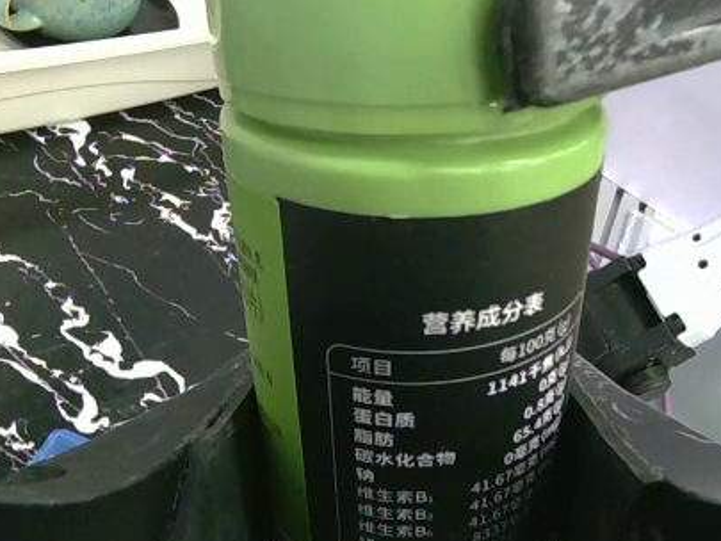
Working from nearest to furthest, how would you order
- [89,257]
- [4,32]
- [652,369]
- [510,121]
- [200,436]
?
[510,121], [200,436], [652,369], [89,257], [4,32]

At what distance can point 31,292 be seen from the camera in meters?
0.464

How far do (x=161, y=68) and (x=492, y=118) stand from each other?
1.739 feet

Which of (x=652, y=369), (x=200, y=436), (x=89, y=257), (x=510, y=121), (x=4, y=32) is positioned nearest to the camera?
(x=510, y=121)

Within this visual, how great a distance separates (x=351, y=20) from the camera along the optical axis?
63 mm

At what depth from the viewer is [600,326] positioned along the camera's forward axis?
1.393 feet

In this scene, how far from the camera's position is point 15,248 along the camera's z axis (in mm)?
479

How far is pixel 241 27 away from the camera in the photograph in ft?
0.231

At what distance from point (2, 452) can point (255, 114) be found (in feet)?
1.302

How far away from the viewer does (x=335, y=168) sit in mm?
71

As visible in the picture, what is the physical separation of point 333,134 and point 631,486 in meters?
0.047

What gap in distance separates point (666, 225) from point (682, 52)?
2.442 ft

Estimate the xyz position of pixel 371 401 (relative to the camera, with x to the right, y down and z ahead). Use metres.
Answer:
(0.001, 0.016, 0.084)

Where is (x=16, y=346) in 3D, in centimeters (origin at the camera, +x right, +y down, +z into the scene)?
(-20.9, 4.6, 44.1)

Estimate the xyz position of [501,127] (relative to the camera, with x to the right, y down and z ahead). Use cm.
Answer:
(1.4, -1.4, 6.9)

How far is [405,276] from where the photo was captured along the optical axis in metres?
0.075

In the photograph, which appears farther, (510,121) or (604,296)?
(604,296)

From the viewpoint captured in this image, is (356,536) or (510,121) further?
(356,536)

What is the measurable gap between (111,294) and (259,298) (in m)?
0.422

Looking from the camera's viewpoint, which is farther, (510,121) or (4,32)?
(4,32)

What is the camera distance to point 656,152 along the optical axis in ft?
2.339

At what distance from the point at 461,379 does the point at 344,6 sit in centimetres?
4.4

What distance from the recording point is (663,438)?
0.283ft
